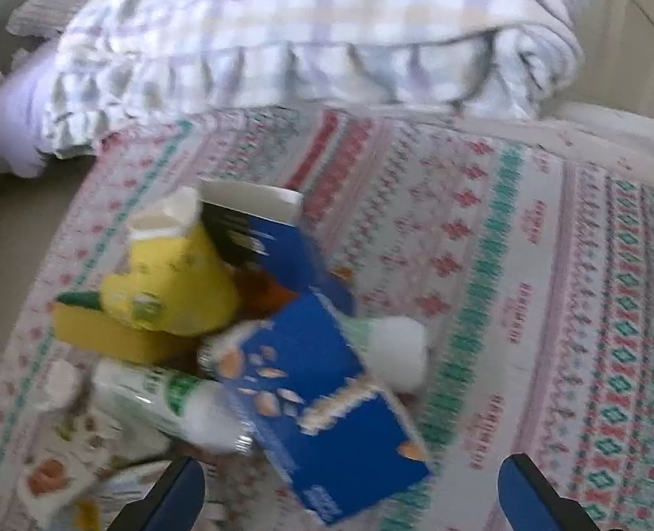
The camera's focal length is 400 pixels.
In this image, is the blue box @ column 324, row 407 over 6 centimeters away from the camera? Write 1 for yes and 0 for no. 1
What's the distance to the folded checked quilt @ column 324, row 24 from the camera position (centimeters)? ~26.0 centimeters.
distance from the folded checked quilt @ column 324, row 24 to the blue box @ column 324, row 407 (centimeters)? ~26.1 centimeters.
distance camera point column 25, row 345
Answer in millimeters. ~286 millimeters.
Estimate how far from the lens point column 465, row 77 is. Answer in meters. ~0.251 meters.
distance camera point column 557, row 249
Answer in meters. ~0.221 meters.
